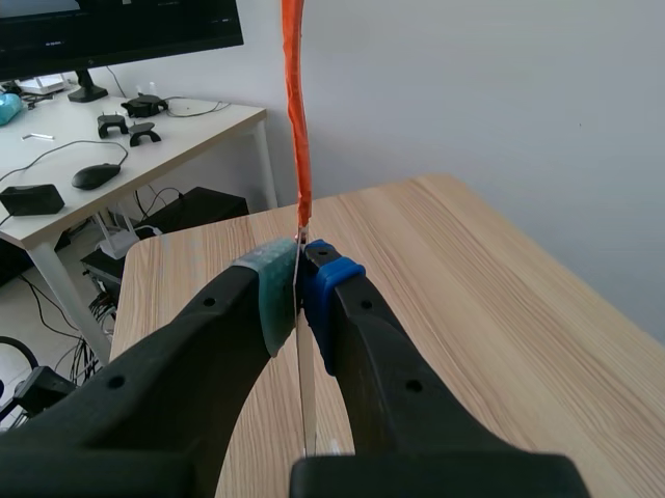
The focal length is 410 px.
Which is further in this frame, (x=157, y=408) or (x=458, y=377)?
(x=458, y=377)

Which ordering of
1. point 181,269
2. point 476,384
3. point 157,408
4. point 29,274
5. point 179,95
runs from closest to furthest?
point 157,408, point 476,384, point 181,269, point 179,95, point 29,274

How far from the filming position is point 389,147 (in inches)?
41.79

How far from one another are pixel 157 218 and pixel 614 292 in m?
1.298

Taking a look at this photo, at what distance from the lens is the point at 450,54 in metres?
0.848

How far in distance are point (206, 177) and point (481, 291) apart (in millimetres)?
1269

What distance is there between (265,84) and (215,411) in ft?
4.035

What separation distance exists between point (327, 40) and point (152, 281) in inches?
28.52

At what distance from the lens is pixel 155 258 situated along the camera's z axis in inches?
25.57

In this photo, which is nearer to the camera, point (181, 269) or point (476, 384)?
point (476, 384)

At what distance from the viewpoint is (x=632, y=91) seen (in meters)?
0.709

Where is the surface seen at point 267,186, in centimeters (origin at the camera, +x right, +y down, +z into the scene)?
(-23.9, -20.3, 136.3)

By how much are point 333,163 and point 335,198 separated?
47.4cm

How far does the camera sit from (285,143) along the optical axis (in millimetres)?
1272

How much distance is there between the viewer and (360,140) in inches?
43.38

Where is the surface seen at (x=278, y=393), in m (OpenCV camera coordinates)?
(-0.065, 0.158, 0.437)

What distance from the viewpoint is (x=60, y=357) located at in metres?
1.605

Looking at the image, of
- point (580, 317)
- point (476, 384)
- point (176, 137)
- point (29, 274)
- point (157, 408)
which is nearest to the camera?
point (157, 408)

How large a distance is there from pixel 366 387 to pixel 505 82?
89.2cm

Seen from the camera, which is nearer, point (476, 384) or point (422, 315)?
point (476, 384)

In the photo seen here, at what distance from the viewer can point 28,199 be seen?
800 mm

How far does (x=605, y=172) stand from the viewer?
0.803 metres

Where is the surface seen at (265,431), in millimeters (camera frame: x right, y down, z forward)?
(-74, 184, 404)
